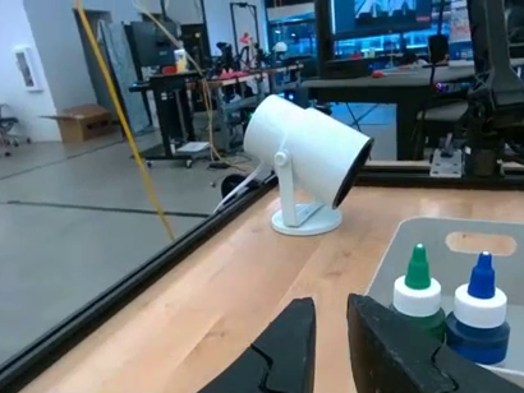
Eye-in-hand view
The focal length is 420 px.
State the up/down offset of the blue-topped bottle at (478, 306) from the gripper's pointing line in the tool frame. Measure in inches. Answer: Down 2.4 inches
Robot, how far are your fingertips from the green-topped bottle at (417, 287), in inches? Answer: 5.8 inches
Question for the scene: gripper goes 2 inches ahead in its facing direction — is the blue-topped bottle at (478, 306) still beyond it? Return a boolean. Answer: True
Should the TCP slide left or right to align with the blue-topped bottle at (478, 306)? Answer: Right
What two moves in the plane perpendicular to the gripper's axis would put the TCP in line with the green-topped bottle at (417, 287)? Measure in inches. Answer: Right 2.5 inches, down 2.2 inches
